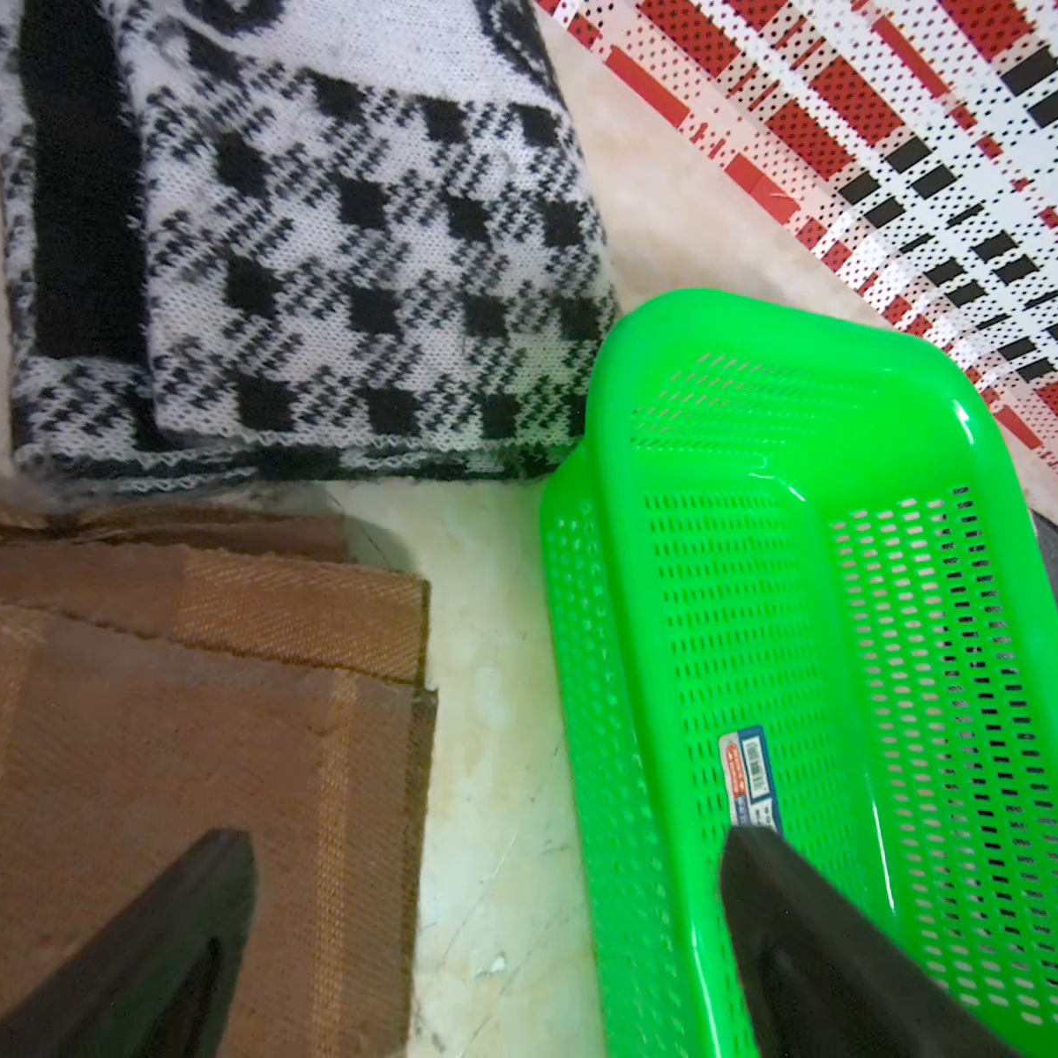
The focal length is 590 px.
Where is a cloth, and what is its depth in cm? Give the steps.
Pixel: (309, 270)
Edge pixels: (6, 248), (598, 223)
Size in pixels = sqrt((598 - 6)^2 + (248 - 223)^2) = 593 px
Actual size ≈ 21.6 cm
Depth = focal length * actual size / size in pixels = 590 * 21.6 / 593 = 21.5 cm
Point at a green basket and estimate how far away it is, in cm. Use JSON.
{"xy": [808, 633], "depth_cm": 34.0}
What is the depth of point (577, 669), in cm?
24.6
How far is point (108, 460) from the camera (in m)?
0.178
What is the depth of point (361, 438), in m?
0.209
